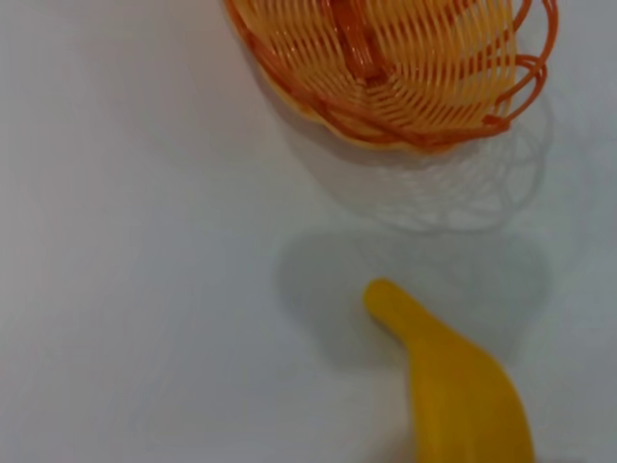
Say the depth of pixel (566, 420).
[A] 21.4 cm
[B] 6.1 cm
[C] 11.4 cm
A
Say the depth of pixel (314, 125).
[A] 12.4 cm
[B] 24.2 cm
B
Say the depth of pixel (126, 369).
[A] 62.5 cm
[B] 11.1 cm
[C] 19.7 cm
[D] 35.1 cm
C
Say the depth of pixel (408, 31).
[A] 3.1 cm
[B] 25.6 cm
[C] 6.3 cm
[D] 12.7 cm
B
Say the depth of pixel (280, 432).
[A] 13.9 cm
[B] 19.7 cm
B
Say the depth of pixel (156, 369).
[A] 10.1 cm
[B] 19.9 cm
B
